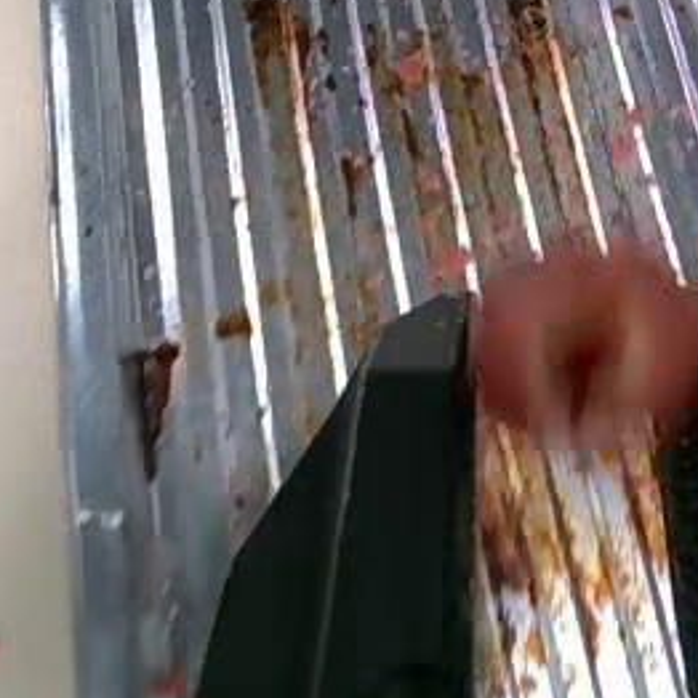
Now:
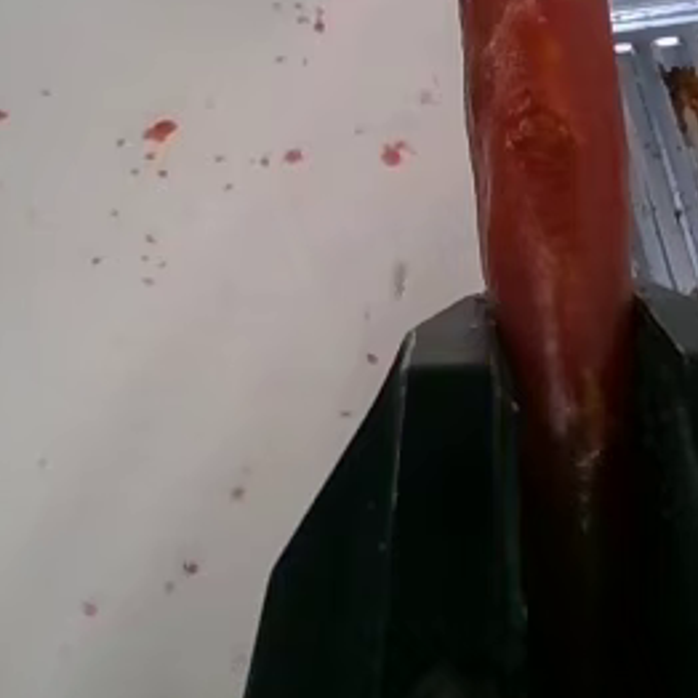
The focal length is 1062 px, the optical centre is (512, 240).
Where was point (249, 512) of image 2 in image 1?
out of view
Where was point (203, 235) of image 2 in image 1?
out of view
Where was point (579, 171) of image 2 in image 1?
moved
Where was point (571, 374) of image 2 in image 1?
moved
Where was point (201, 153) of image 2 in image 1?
out of view
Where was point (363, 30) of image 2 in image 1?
out of view
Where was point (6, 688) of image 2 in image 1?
out of view
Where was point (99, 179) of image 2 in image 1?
out of view
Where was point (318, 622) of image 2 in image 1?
on the gripper
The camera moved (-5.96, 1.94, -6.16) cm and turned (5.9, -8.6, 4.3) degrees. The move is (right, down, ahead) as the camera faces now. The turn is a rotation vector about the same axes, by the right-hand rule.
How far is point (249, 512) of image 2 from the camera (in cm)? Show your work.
Match in image 1: out of view, so can't triangulate
Estimated depth ≈ 22.1 cm
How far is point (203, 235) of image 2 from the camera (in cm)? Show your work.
Match in image 1: out of view, so can't triangulate
Estimated depth ≈ 25.2 cm
